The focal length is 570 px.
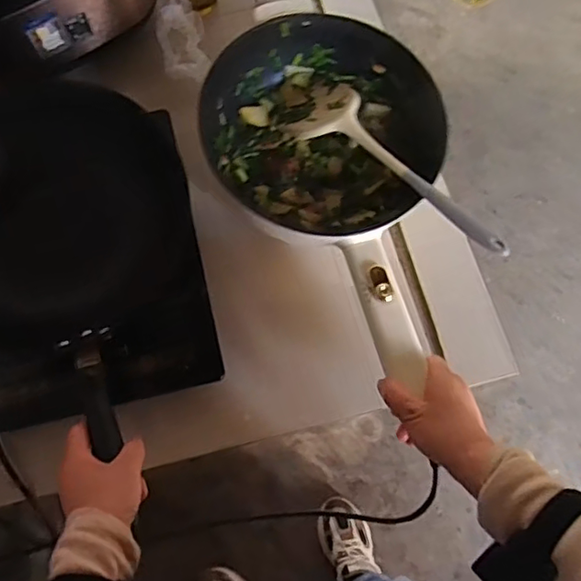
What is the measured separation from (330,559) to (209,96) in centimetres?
96.4

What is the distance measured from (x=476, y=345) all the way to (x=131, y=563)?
0.46 meters

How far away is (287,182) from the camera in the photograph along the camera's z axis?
681 mm

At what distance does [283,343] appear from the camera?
711 millimetres

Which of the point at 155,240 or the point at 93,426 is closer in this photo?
the point at 93,426

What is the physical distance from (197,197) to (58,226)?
0.17 metres

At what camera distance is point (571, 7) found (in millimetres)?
1617

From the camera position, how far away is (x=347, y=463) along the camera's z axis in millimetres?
1309

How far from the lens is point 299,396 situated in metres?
0.69

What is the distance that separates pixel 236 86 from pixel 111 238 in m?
0.24

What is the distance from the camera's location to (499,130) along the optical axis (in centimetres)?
146.9

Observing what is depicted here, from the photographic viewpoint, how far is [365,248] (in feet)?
1.99

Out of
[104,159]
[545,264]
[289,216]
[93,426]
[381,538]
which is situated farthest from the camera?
[545,264]

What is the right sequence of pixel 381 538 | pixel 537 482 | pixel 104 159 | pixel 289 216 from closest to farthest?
pixel 537 482, pixel 104 159, pixel 289 216, pixel 381 538

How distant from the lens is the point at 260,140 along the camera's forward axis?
0.70 meters

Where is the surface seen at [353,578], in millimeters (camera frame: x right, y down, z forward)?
(114, 531, 1088)

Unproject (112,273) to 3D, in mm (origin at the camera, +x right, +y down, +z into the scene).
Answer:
(-201, -19, 632)

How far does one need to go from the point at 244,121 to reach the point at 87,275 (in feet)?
0.88

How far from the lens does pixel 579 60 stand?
1.60 m

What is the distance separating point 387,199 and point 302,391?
25.1 centimetres

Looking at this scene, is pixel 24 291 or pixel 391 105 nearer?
pixel 24 291

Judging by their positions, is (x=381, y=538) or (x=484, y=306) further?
(x=381, y=538)

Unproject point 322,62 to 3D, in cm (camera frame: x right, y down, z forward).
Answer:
(4.0, -28.9, 71.5)
